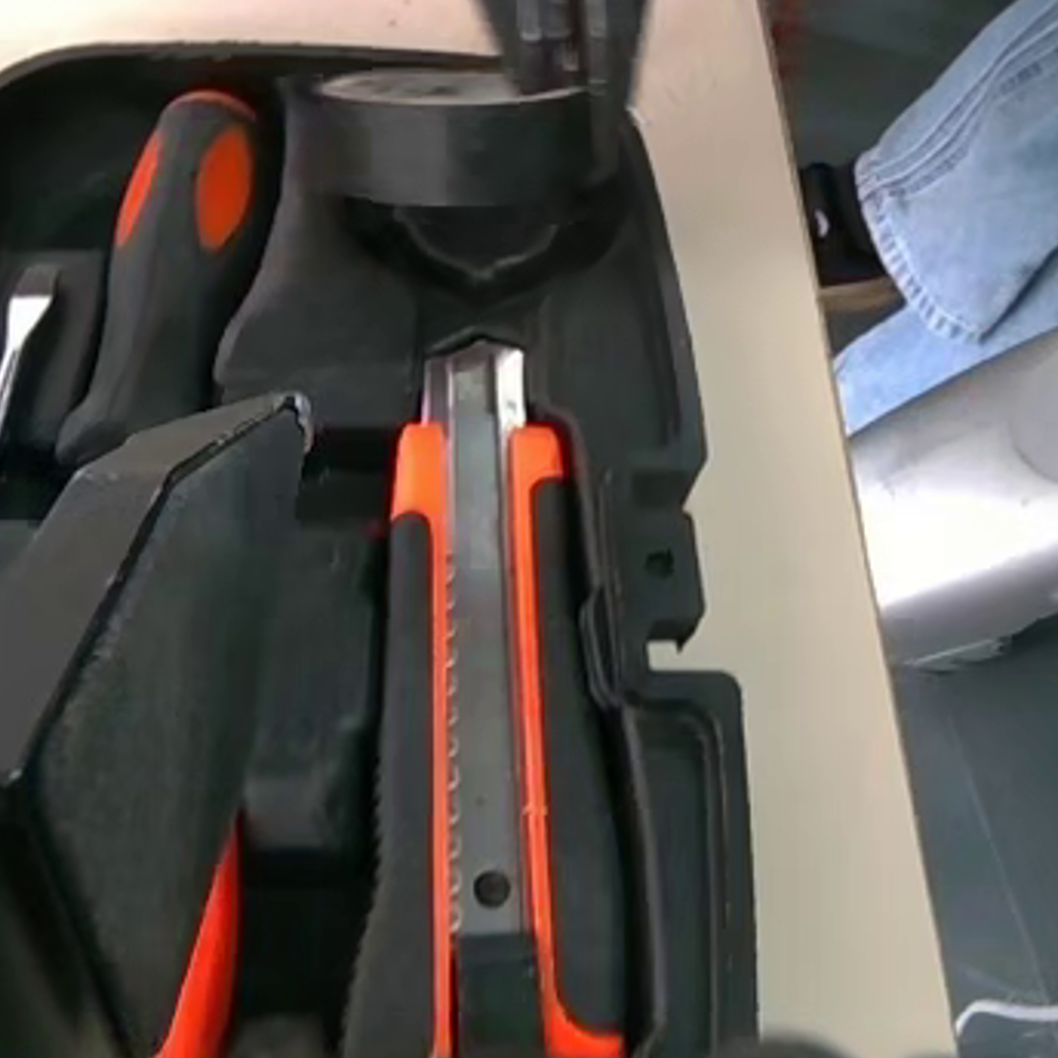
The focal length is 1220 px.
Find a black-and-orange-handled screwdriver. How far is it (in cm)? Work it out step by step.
Position in the image: (198, 204)
Endpoints: (109, 269), (237, 303)
Size in pixels = √((237 − 109)² + (303 − 269)²) = 132 px
Actual size ≈ 2.4 cm
Distance from the camera = focal length × actual size / size in pixels = 1220 × 2.4 / 132 = 22.2 cm
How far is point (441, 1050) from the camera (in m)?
0.155
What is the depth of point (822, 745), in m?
0.204
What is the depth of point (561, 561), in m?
0.199
